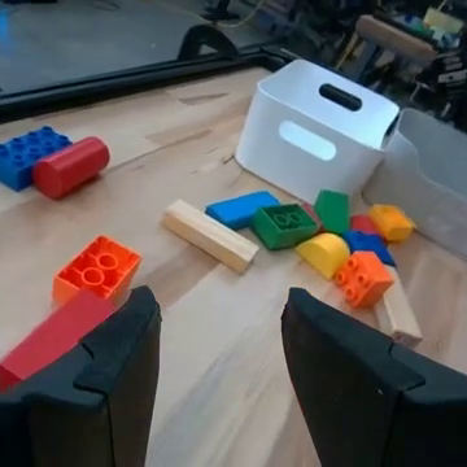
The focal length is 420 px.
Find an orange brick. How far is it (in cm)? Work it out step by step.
Position in the image: (362, 278)
Endpoints: (347, 261), (379, 300)
Span in pixels = √((379 - 347)² + (300 - 261)²) = 50 px
Real span ≈ 3.8 cm
Distance from the camera = focal length × real span / span in pixels = 420 × 3.8 / 50 = 31.9 cm
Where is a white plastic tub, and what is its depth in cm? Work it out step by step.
Position in the image: (324, 155)
Endpoints: (252, 102), (376, 165)
Span in pixels = √((376 - 252)² + (165 - 102)²) = 139 px
Real span ≈ 13.0 cm
Distance from the camera = focal length × real span / span in pixels = 420 × 13.0 / 139 = 39.3 cm
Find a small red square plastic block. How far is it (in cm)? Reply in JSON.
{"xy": [53, 337], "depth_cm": 20.4}
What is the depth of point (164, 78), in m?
0.543
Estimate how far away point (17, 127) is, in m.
0.377
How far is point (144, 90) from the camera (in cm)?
51.6
